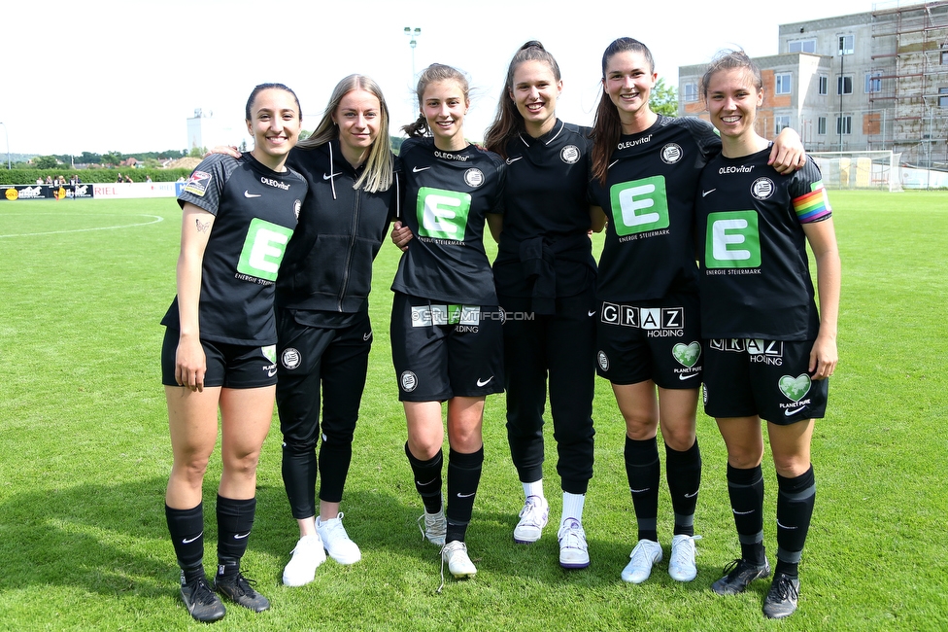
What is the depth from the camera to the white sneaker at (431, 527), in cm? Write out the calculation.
Edge pixels: (442, 508), (442, 546)
Physical size across the view ~ 20.8 cm
Apparent size = 546 - 508 = 38 px
Focal length ~ 740 px
Depth = focal length * physical size / apparent size = 740 * 20.8 / 38 = 405.1 cm
